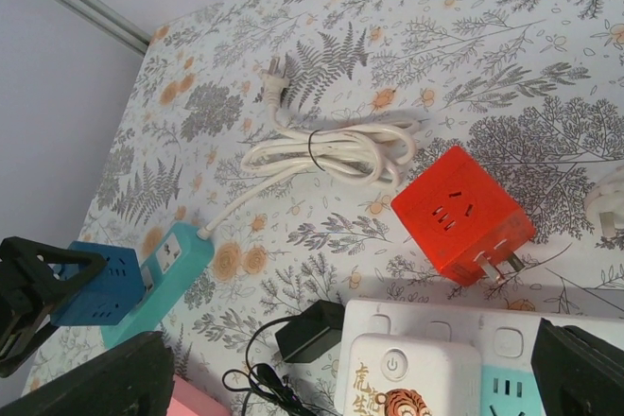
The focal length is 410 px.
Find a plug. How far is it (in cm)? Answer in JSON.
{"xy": [469, 226], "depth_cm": 23.3}
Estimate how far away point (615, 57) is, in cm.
27.7
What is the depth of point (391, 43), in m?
0.39
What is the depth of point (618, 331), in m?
0.20
